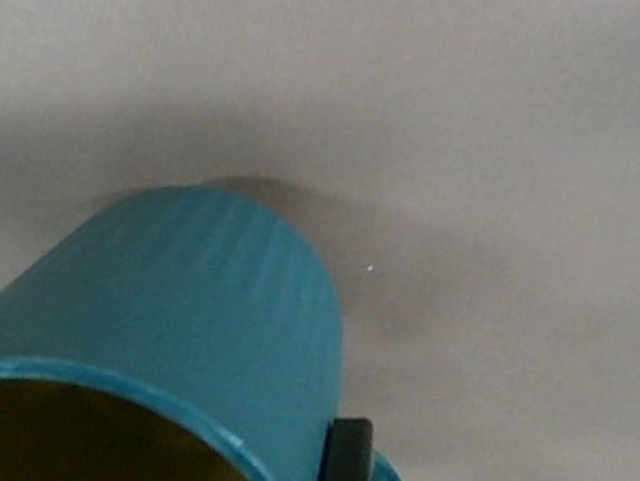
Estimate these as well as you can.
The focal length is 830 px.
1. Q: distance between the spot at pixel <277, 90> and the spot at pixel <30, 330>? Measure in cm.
Estimated: 9.1 cm.
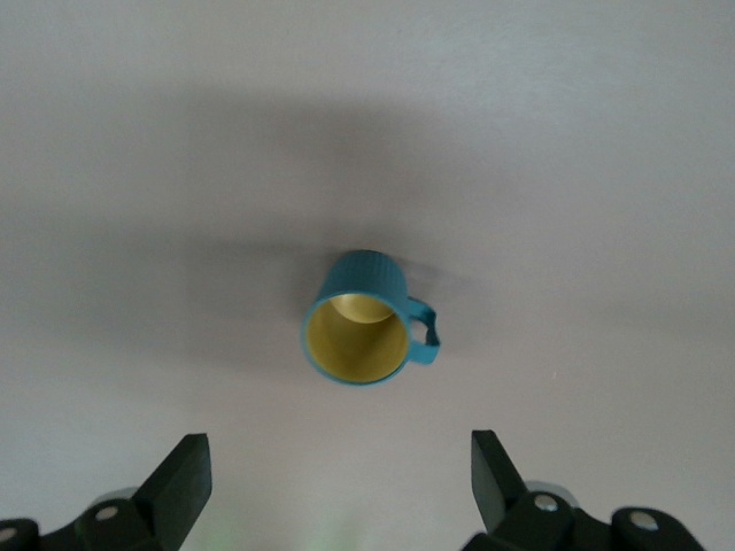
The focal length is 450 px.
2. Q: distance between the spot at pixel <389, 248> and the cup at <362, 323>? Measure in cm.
Estimated: 7.7 cm.
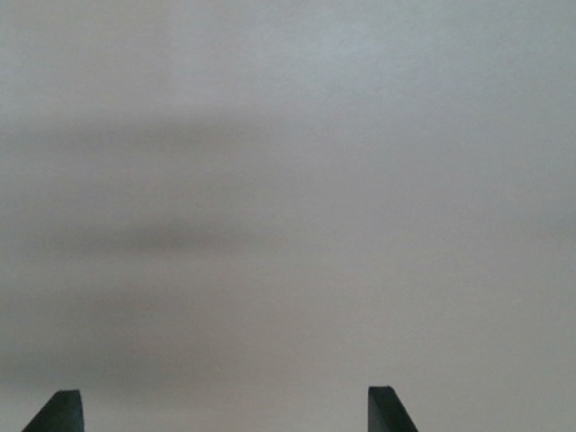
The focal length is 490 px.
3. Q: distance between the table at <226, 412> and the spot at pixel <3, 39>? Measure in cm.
Estimated: 46.2 cm.
